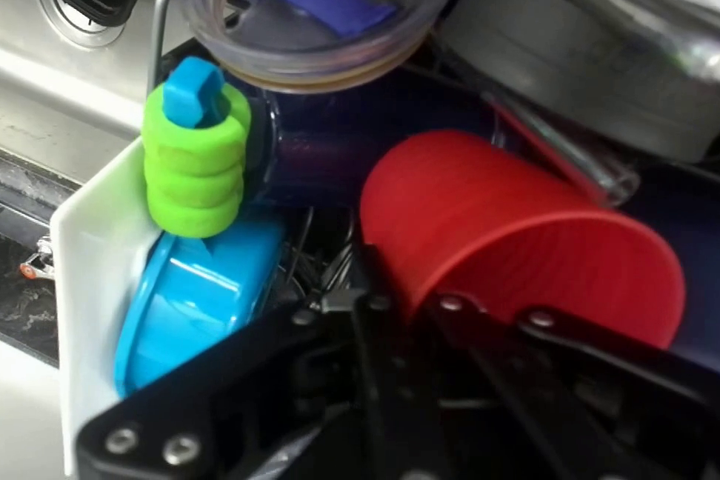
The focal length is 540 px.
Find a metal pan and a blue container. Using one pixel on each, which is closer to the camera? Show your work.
Metal pan: at (578, 57), depth ≈ 12.9 cm
Blue container: at (201, 301), depth ≈ 21.9 cm
Compare the depths: 12.9 < 21.9
Closer: metal pan
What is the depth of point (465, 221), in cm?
14.4
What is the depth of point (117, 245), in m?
0.206
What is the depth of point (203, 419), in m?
0.090
